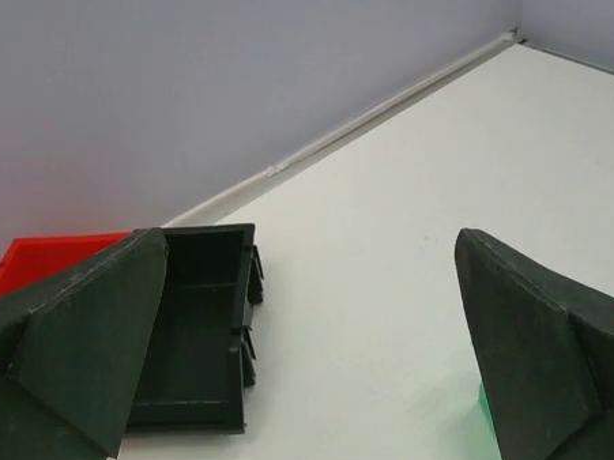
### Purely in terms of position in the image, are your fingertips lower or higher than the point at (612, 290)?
higher

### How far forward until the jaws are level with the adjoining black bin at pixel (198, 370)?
about 86 mm

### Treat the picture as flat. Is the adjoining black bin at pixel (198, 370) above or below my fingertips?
below

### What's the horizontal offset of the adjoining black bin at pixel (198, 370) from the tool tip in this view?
left by 113 mm

